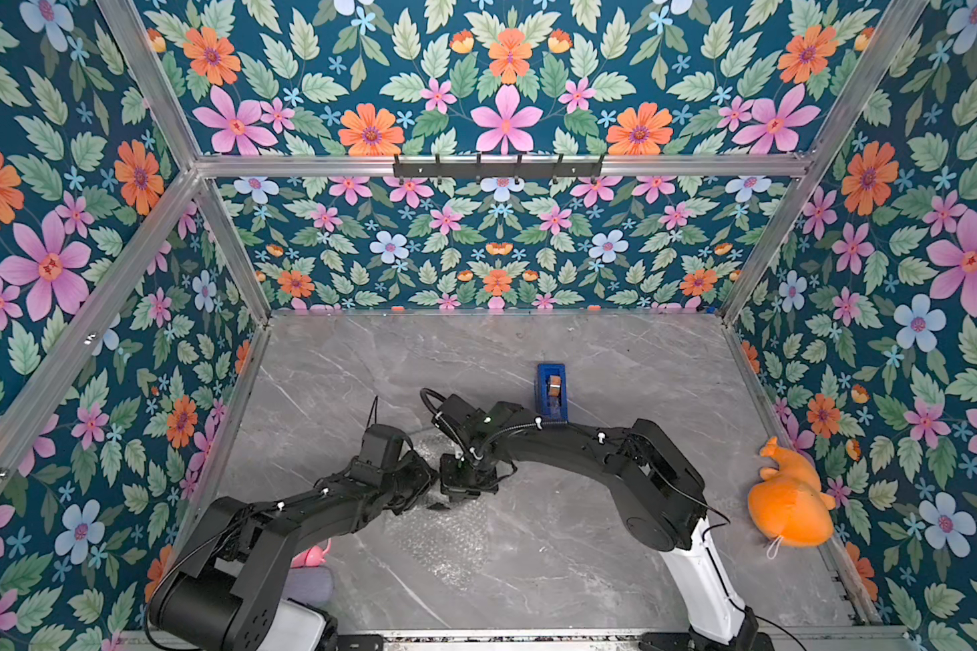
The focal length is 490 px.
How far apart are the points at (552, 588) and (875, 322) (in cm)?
71.3
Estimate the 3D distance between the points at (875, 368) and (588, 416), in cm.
50.1
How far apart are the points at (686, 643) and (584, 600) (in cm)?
16.1
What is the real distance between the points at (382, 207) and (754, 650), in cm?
103.5
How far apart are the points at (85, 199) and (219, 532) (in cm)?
56.9
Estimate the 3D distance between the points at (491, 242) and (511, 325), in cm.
21.0
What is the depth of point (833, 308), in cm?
92.4
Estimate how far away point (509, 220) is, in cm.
106.2
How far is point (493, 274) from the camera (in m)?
1.176
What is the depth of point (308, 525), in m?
0.538
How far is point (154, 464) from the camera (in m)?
0.874
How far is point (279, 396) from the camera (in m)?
1.078
